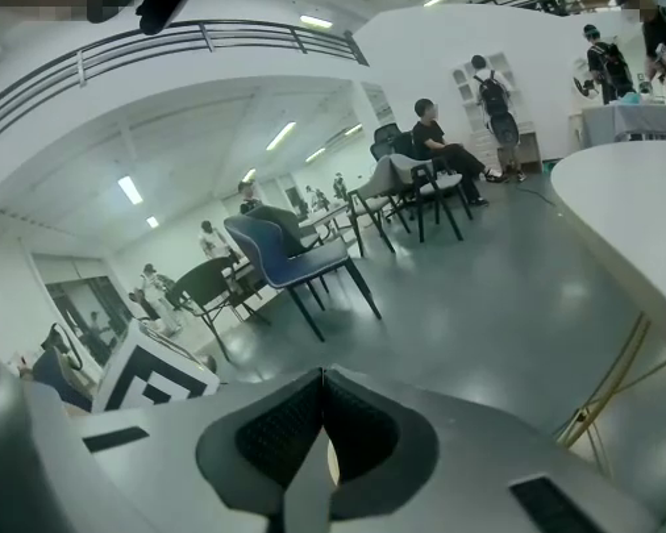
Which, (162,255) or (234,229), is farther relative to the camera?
(162,255)

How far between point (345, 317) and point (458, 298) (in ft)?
2.221

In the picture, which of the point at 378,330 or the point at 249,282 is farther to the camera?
the point at 249,282

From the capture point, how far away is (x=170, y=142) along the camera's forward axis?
2237 millimetres

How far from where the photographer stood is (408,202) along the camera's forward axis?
277.4 centimetres

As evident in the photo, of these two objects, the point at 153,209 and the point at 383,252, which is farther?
the point at 153,209

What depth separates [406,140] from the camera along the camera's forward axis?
215.1 centimetres

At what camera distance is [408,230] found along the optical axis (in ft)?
6.847

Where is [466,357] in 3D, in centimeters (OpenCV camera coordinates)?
(53.4, 35.7, 66.4)

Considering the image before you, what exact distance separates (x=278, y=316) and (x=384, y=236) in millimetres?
1193

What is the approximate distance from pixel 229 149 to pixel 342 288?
4.013 metres

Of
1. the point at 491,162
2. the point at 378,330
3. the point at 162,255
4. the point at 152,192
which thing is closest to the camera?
the point at 378,330

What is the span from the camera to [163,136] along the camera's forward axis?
2.011m

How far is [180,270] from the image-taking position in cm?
464.4

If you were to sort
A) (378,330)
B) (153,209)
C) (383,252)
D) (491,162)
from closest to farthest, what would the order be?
(378,330)
(383,252)
(491,162)
(153,209)

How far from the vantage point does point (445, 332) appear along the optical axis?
32.35 inches

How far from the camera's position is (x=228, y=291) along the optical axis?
1.385 meters

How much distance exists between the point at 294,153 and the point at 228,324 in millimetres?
5040

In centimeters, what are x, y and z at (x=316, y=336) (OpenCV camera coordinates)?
(-10.1, 43.8, 119.4)

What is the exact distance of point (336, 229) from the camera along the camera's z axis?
3075 mm

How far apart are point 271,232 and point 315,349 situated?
76.6 cm

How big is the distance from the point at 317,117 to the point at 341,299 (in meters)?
4.716

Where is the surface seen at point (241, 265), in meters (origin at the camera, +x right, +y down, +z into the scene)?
(-0.917, -0.015, 1.863)
